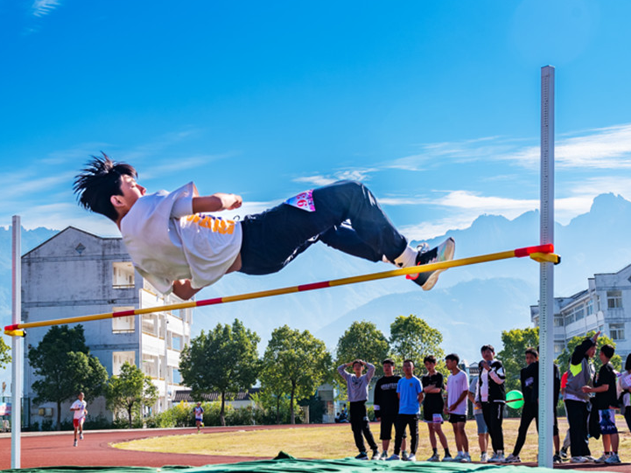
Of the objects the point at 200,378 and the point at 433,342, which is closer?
the point at 200,378

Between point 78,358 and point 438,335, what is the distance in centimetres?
2342

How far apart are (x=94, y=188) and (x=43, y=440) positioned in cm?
2408

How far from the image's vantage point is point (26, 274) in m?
39.3

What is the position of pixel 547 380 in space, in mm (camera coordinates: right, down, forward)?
(1206, 753, 4154)

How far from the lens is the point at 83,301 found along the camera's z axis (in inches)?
1546

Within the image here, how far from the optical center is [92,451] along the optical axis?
17957 millimetres

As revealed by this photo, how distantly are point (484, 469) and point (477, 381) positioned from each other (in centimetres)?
783

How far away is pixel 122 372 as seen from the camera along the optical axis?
1491 inches

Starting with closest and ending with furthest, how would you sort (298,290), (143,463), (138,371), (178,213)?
(178,213) < (298,290) < (143,463) < (138,371)

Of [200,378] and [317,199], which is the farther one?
[200,378]

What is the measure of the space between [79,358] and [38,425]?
12.6ft

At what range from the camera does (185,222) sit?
13.6 ft

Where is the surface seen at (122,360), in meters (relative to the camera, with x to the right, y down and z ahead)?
(-10.54, 6.81, 43.09)

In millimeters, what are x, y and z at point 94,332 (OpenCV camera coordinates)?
(-11895, 5176, 42279)

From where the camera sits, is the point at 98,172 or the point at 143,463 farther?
the point at 143,463

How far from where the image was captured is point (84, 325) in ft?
138

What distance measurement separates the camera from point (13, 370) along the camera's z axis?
22.7ft

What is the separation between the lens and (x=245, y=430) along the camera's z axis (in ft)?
102

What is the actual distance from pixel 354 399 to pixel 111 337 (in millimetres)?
34023

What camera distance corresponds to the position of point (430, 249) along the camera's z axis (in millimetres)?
4615

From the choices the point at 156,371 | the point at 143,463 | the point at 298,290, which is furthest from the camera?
the point at 156,371

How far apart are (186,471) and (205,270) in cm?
108
